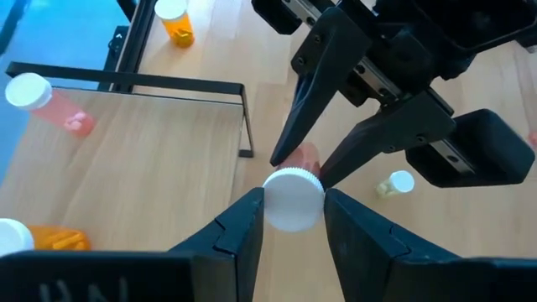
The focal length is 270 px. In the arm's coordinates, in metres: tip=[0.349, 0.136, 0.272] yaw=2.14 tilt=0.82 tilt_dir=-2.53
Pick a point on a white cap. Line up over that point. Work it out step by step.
White cap: at (293, 199)
Going straight down, the gripper lands at: (295, 201)
Error right in the image ≈ -0.001 m
Error up in the image ≈ 0.001 m
Image right, in the arm's axes = (cos(yaw), sin(yaw)) = (cos(2.14), sin(2.14)) = (-0.539, 0.842)
Image up, in the arm's axes = (-sin(yaw), cos(yaw)) = (-0.842, -0.539)
Move = error right × image right + error up × image up = -0.001 × (-0.539, 0.842) + 0.001 × (-0.842, -0.539) = (0.000, -0.001) m
New position = tip + move = (0.349, 0.136) + (0.000, -0.001) = (0.349, 0.135) m
Length of the move = √(0.000² + (-0.001)²) = 0.001 m
Lined up to begin with (within 0.02 m)? 0.001 < 0.02, so yes
